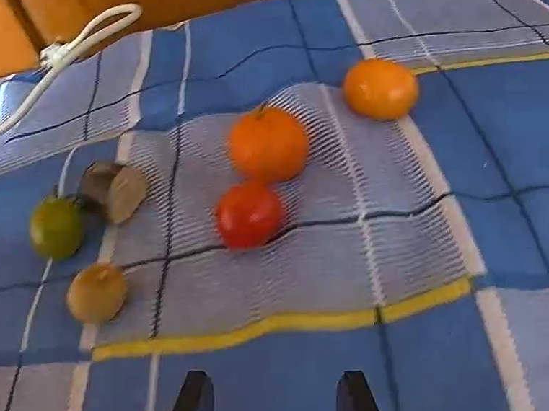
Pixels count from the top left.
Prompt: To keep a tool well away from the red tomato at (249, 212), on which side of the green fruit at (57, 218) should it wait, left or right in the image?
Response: Left.

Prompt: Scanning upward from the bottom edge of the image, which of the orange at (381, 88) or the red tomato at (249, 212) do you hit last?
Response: The orange.

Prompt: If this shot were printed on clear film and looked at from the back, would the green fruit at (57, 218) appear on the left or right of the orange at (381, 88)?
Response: Right.

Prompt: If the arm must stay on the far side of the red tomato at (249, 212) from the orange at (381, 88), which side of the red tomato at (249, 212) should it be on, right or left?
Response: Left.

